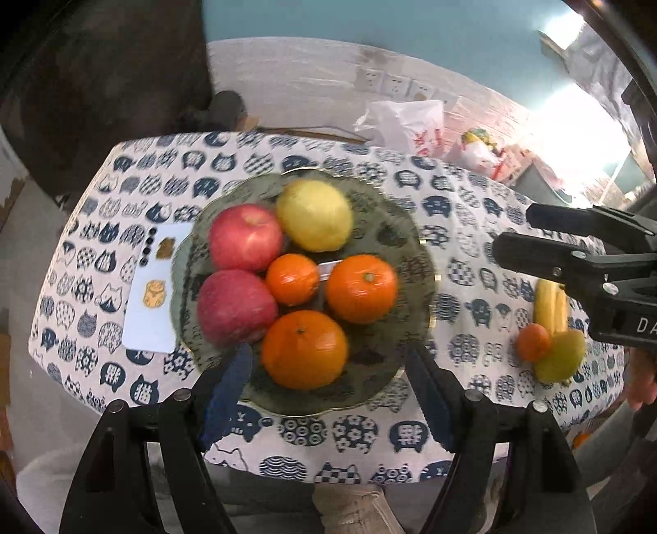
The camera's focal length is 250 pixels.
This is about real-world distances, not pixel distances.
Operator: Estimate the distance that separates the spot at pixel x=257, y=259 and the spot at pixel x=368, y=99. No need to be exact. Reply in plain English.
Robot: Going straight from the spot at pixel x=257, y=259 to the spot at pixel x=368, y=99 covers 30 inches.
Operator: Hey, which is nearer the camera, the spot at pixel x=375, y=136 or the spot at pixel x=301, y=382? Reply in plain English.
Robot: Measured from the camera, the closer of the spot at pixel x=375, y=136 and the spot at pixel x=301, y=382 is the spot at pixel x=301, y=382.
Operator: Verify: the spot at pixel x=210, y=100 has smaller depth from the camera than the spot at pixel x=328, y=444. (yes/no)
Robot: no
Operator: Measure the straight-line distance from the spot at pixel x=301, y=382 to the spot at pixel x=375, y=136. No need to be exact. Reply in plain English.
Robot: The spot at pixel x=301, y=382 and the spot at pixel x=375, y=136 sit about 29 inches from each other.
Operator: From the camera, how far is the spot at pixel x=257, y=259? No need to be exact. Reply in plain English.
Robot: From where the picture was taken, the spot at pixel x=257, y=259 is about 8 inches away.
Operator: Between the spot at pixel x=368, y=99 and the spot at pixel x=294, y=316, which is at greater depth? Reply in plain English.
Robot: Of the spot at pixel x=368, y=99 and the spot at pixel x=294, y=316, the one sitting further away is the spot at pixel x=368, y=99.
